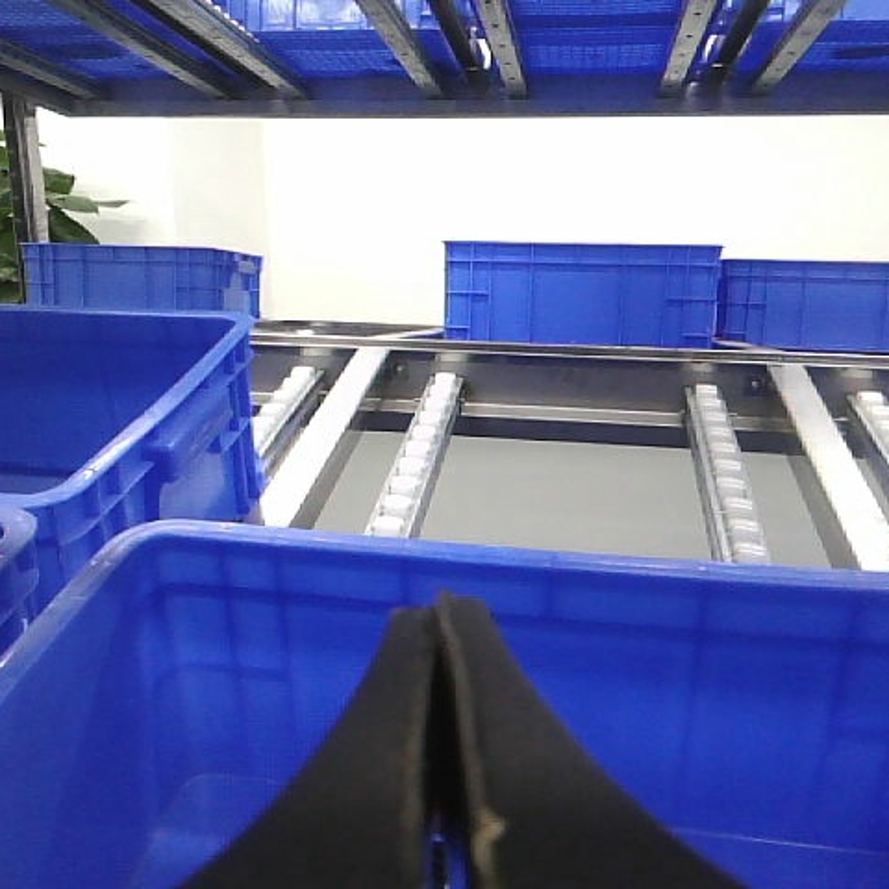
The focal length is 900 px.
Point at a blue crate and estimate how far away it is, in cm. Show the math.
Location: (593, 295)
Opposite edges: (447, 290), (716, 297)
Span in the image = sqrt((716 - 447)^2 + (297 - 290)^2) = 269 px
Actual span ≈ 38.5 cm
Depth = focal length * actual span / span in the image = 900 * 38.5 / 269 = 128.8 cm
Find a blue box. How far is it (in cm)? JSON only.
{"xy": [843, 306], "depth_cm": 150.8}
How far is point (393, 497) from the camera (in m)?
0.79
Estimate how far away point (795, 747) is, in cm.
42.8
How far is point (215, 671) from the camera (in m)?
0.47
